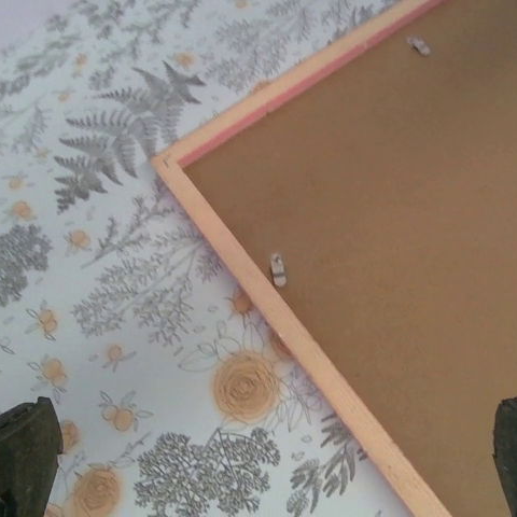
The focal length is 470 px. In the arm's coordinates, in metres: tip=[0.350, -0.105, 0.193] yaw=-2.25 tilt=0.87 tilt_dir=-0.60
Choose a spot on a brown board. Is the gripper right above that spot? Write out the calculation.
Brown board: at (476, 185)
Spot straight below the gripper: (310, 454)
Offset right in the image: about 0.118 m
Offset up in the image: about 0.162 m
Image right, in the arm's axes = (cos(yaw), sin(yaw)) = (cos(-2.25), sin(-2.25)) = (-0.628, -0.778)
Image up, in the arm's axes = (-sin(yaw), cos(yaw)) = (0.778, -0.628)
Move = offset right * image right + offset up * image up = 0.118 * (-0.628, -0.778) + 0.162 * (0.778, -0.628) = (0.052, -0.194) m
Goal = tip + move = (0.350, -0.105) + (0.052, -0.194) = (0.402, -0.299) m
Length of the move = sqrt(0.052^2 + (-0.194)^2) = 0.201 m
Lined up (within 0.02 m)? 0.201 >= 0.02, so no
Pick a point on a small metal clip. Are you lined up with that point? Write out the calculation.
Small metal clip: at (277, 266)
Spot straight below the gripper: (310, 454)
Offset right in the image: about -0.015 m
Offset up in the image: about 0.111 m
Image right, in the arm's axes = (cos(yaw), sin(yaw)) = (cos(-2.25), sin(-2.25)) = (-0.628, -0.778)
Image up, in the arm's axes = (-sin(yaw), cos(yaw)) = (0.778, -0.628)
Move = offset right * image right + offset up * image up = -0.015 * (-0.628, -0.778) + 0.111 * (0.778, -0.628) = (0.096, -0.058) m
Goal = tip + move = (0.350, -0.105) + (0.096, -0.058) = (0.446, -0.163) m
Length of the move = sqrt(0.096^2 + (-0.058)^2) = 0.112 m
Lined up (within 0.02 m)? 0.112 >= 0.02, so no
